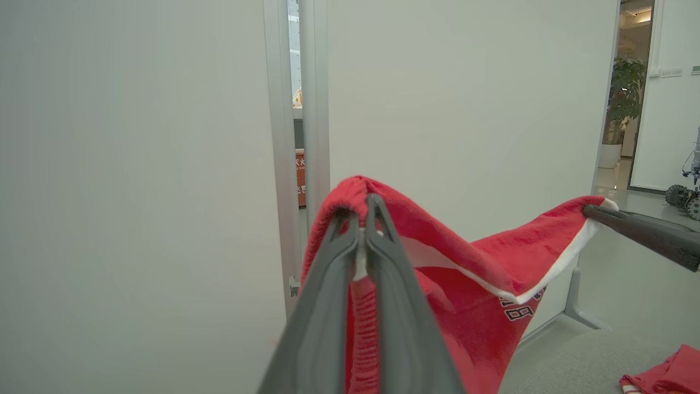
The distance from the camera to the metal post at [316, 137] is 38 cm.
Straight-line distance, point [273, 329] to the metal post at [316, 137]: 31 cm.
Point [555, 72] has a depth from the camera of 59 cm.
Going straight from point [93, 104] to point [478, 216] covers 64 cm.
